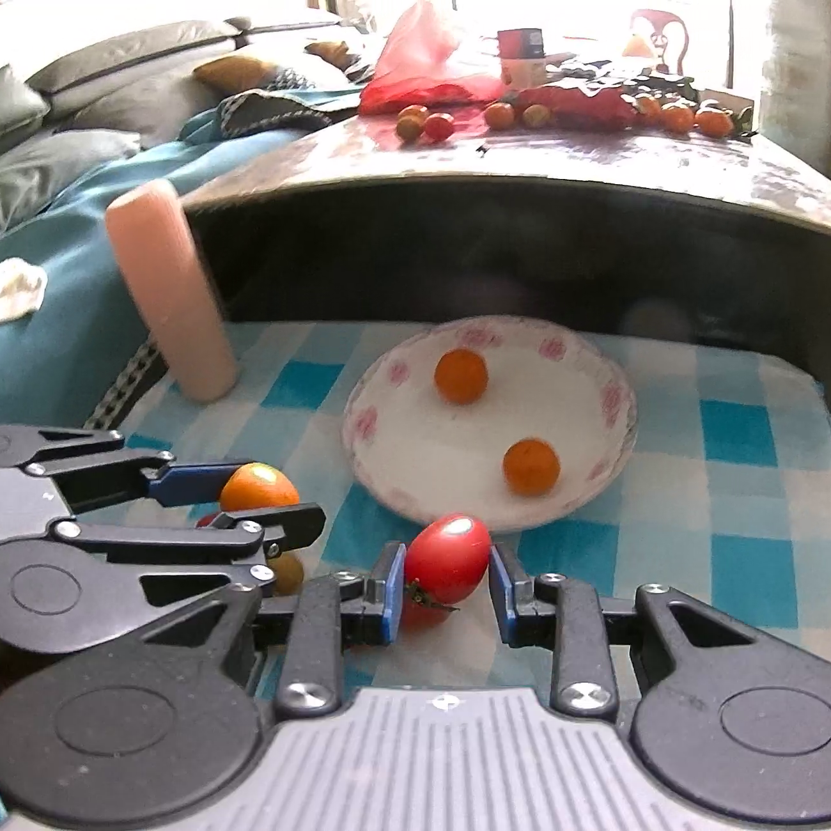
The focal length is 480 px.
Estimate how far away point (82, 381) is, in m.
0.31
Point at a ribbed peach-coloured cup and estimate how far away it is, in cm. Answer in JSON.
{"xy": [146, 223], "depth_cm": 25.0}
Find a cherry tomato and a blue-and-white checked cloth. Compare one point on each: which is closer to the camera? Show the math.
Cherry tomato: pixel (447, 558), depth ≈ 13.1 cm
Blue-and-white checked cloth: pixel (731, 503), depth ≈ 25.0 cm
Comparison: 13.1 < 25.0
Answer: cherry tomato
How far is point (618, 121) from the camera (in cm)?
37.5
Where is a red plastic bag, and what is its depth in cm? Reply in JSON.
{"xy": [419, 68], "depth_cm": 55.6}
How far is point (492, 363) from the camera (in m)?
0.34
